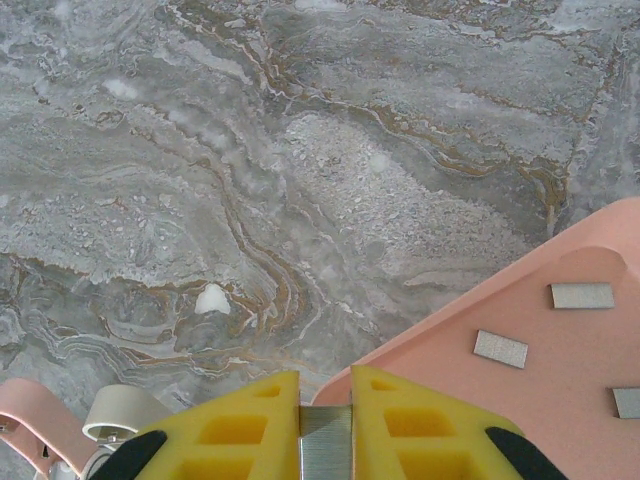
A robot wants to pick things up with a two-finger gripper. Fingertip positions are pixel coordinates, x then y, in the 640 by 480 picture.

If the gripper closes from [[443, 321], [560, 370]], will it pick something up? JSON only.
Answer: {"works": false, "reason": "blocked"}

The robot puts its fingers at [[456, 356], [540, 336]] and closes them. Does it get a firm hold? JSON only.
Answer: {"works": true}

